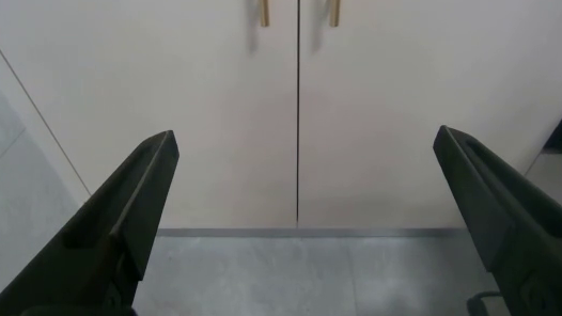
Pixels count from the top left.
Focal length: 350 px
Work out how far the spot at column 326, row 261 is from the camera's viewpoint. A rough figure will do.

77 cm

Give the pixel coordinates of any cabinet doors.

column 401, row 98

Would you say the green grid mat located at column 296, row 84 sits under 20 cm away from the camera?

There isn't a green grid mat in this view.

